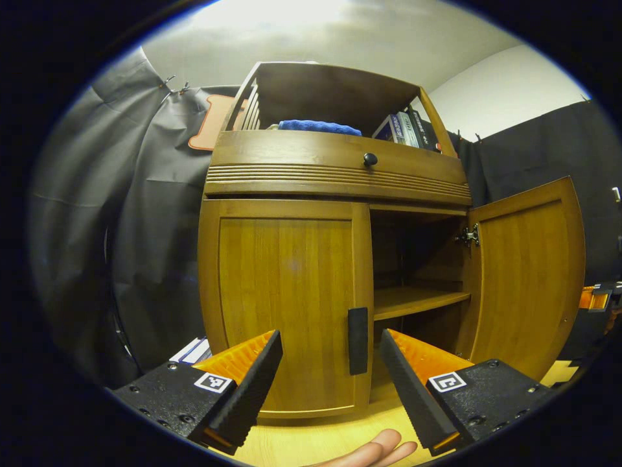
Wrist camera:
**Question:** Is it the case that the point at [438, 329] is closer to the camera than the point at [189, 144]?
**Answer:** yes

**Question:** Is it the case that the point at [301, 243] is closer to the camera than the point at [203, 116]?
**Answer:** yes

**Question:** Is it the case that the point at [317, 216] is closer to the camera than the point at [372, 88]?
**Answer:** yes

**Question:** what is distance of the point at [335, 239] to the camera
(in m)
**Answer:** 0.308 m.

